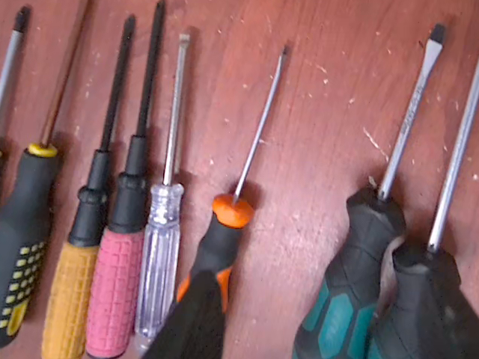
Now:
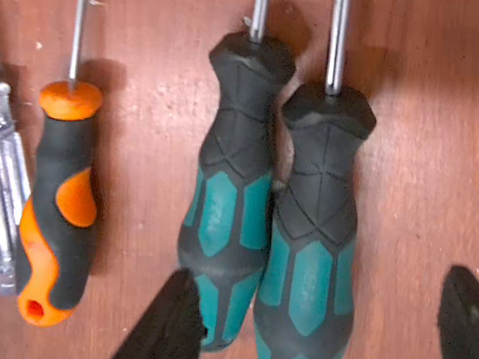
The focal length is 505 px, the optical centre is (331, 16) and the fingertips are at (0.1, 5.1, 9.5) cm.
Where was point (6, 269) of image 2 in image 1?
[149, 333]
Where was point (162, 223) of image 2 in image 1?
[272, 323]
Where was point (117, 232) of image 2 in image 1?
[235, 323]
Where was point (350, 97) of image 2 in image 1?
[445, 258]
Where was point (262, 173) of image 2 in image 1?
[371, 302]
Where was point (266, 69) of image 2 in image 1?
[391, 224]
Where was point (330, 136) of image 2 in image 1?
[429, 285]
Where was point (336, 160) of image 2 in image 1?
[430, 304]
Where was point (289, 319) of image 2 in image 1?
out of view
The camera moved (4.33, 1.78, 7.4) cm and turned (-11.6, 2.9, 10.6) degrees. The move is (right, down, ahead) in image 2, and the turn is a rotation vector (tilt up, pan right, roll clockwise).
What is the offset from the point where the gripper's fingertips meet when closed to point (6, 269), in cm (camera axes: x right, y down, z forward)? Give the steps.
In image 1: (149, 333)
Lens distortion: small
With the camera's turn undone = (149, 333) rotated by (11.6, -2.9, -10.6) degrees = (188, 236)
Disparity in x = 188 - 6 = 182 px
Pixels from centre = 188 - 331 = -143 px
Depth = (focal length × move right - pixels from centre × move ahead) / disparity = (505 × 4.33 - (-143) × 7.4) / 182 = (2186.65 - (-1058.2)) / 182 = 3244.85 / 182 = 17.8 cm
Right of the camera ≈ -11.4 cm
Down from the camera ≈ 8.4 cm
From the fingertips = (right, down, depth) - fingertips = (-11.4, 8.4, 17.8) - (0.1, 5.1, 9.5) = (-11.5, 3.3, 8.3) cm
If I closed now, would that point be between the fingertips? no
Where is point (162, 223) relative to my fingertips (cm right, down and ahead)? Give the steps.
In image 1: (272, 323)
Lens distortion: small
With the camera's turn undone = (272, 323) rotated by (11.6, -2.9, -10.6) degrees = (296, 205)
Disparity in x = 296 - 162 = 134 px
Pixels from centre = 296 - 331 = -35 px
Depth = (focal length × move right - pixels from centre × move ahead) / disparity = (505 × 4.33 - (-35) × 7.4) / 134 = (2186.65 - (-259)) / 134 = 2445.65 / 134 = 18.3 cm
Right of the camera ≈ -6.1 cm
Down from the camera ≈ 7.0 cm
From the fingertips = (right, down, depth) - fingertips = (-6.1, 7.0, 18.3) - (0.1, 5.1, 9.5) = (-6.2, 1.9, 8.8) cm
If I closed now, would that point be between the fingertips? no
